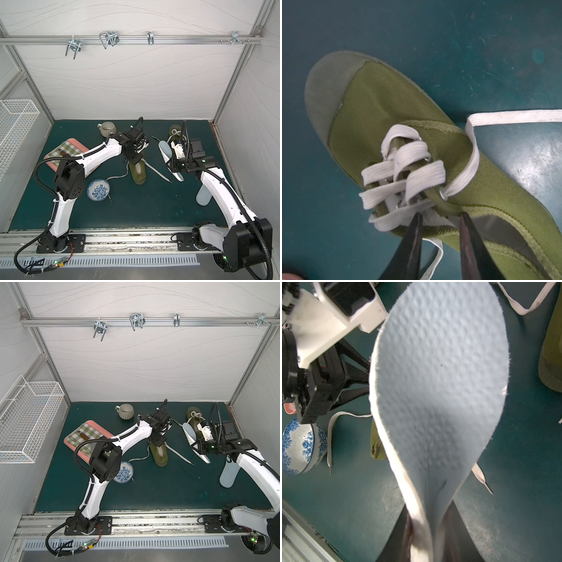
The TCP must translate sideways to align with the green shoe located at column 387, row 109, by 1.8 in left.
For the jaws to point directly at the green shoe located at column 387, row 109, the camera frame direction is up.
